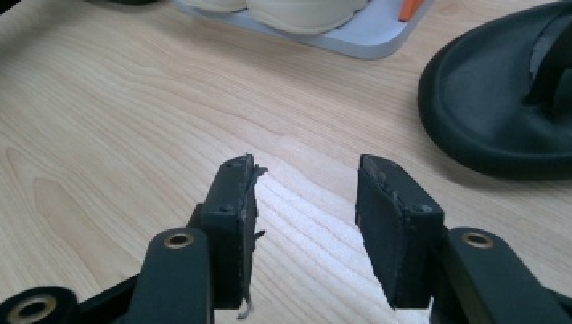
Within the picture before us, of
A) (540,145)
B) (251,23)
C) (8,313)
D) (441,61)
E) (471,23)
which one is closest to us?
(8,313)

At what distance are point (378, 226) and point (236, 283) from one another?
3.8 centimetres

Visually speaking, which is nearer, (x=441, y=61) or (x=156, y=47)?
(x=441, y=61)

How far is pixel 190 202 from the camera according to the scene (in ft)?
0.711

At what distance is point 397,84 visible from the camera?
23.1cm

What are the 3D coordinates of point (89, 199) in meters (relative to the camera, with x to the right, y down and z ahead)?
(-0.136, 0.026, 0.238)

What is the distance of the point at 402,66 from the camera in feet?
0.783

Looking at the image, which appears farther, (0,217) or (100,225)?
(0,217)

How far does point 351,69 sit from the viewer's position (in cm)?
24.8

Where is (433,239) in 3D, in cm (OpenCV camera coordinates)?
(3.1, 1.6, 7.4)

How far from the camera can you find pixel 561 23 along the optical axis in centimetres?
20.1

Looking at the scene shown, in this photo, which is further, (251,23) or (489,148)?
(251,23)

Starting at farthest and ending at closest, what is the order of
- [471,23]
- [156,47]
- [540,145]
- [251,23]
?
[156,47]
[251,23]
[471,23]
[540,145]

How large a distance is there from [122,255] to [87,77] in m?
0.197

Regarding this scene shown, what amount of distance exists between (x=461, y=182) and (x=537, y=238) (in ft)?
0.134

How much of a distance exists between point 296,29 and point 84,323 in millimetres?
232

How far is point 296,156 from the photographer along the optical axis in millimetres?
218

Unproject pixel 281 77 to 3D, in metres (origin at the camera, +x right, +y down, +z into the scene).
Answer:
(-0.003, -0.063, 0.260)

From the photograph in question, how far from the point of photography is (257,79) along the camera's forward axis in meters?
0.265

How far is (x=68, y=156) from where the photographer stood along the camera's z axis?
0.877ft

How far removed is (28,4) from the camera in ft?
1.467

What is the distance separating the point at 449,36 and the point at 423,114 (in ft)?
0.295

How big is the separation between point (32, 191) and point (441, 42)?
12.37 inches
